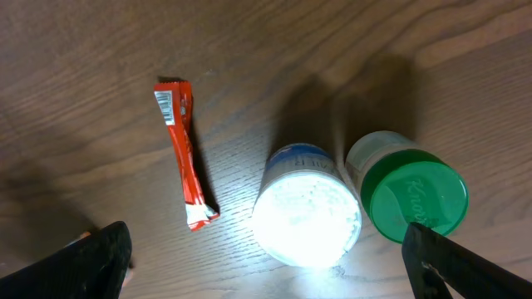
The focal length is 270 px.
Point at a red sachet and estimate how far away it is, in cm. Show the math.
Location: (174, 91)
Opposite edges: (171, 82), (202, 226)
Size in pixels = sqrt((202 - 171)^2 + (226 - 82)^2) = 147 px
Real size ≈ 14.9 cm
Distance = focal length * real size / size in pixels = 270 * 14.9 / 147 = 27.4 cm
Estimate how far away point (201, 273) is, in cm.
32.3
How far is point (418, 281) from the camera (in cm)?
8.5
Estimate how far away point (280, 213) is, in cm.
19.4
